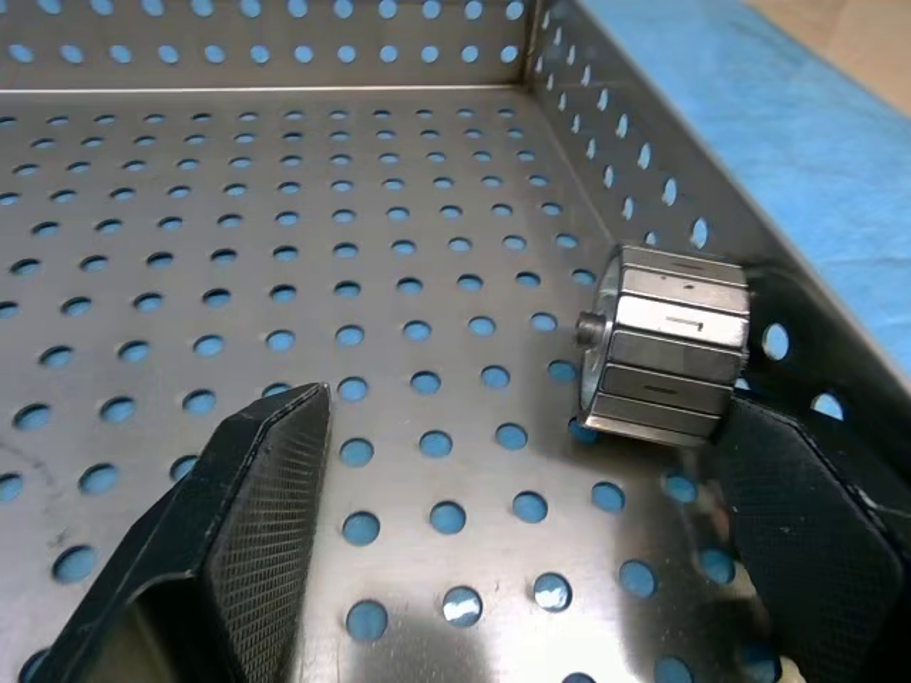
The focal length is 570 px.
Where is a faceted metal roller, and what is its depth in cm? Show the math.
Location: (662, 337)
Edges: (643, 439), (676, 256)
Size in pixels = √((676 - 643)² + (439 - 256)²) = 186 px
Real size ≈ 3.3 cm
Distance = focal length · real size / size in pixels = 570 · 3.3 / 186 = 10.1 cm
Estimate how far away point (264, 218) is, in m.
0.150
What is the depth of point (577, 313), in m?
0.133
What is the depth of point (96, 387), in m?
0.113
